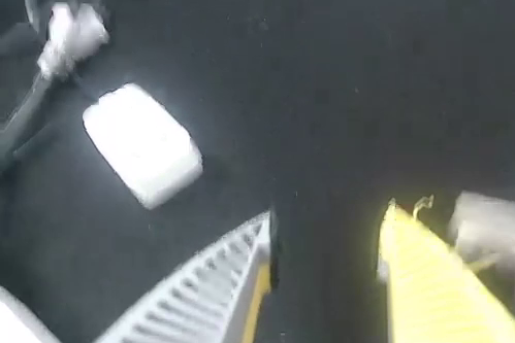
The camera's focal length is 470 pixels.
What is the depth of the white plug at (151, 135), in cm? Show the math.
Real size ≈ 3.3 cm
Opposite edges: (112, 167), (173, 118)
Size in the image = √((173 - 112)² + (167 - 118)²) = 78 px
Distance from the camera = focal length · real size / size in the image = 470 · 3.3 / 78 = 19.9 cm
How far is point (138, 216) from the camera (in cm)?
20.4
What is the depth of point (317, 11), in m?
0.278
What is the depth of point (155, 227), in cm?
20.1
